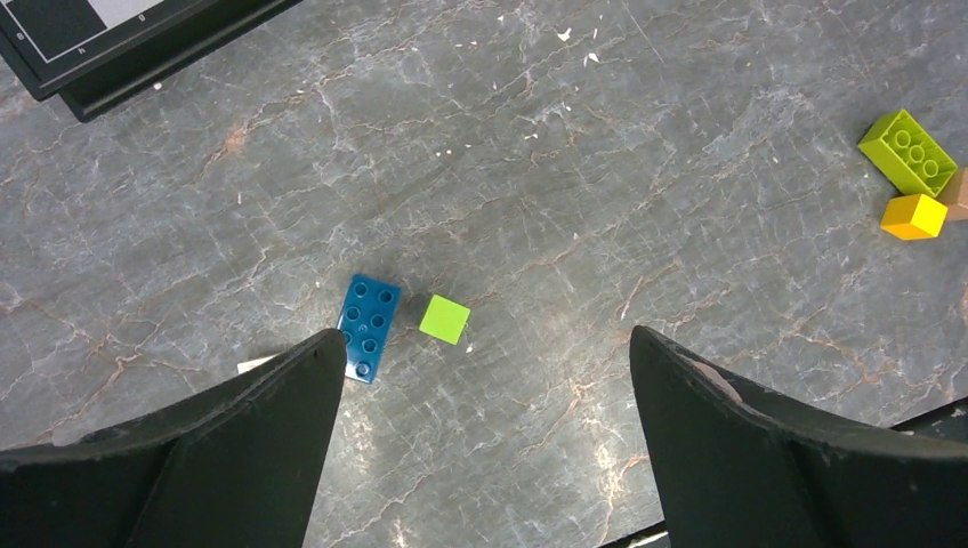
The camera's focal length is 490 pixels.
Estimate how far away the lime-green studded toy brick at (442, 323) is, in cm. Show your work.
Physical span ≈ 2.4 cm
Opposite edges: (437, 337), (452, 301)
Span in pixels = sqrt((452 - 437)^2 + (337 - 301)^2) = 39 px
Depth = focal length * physical span / span in pixels = 490 * 2.4 / 39 = 30.2 cm
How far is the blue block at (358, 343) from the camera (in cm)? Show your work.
Physical span ≈ 6.3 cm
Opposite edges: (348, 377), (378, 281)
Span in pixels = sqrt((378 - 348)^2 + (377 - 281)^2) = 101 px
Depth = focal length * physical span / span in pixels = 490 * 6.3 / 101 = 30.6 cm
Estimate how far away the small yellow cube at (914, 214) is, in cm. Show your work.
Physical span ≈ 3.5 cm
Opposite edges: (906, 239), (922, 194)
Span in pixels = sqrt((922 - 906)^2 + (239 - 194)^2) = 48 px
Depth = focal length * physical span / span in pixels = 490 * 3.5 / 48 = 35.7 cm
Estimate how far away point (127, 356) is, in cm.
29.6
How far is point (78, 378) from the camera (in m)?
0.292
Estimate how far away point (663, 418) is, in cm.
11.9
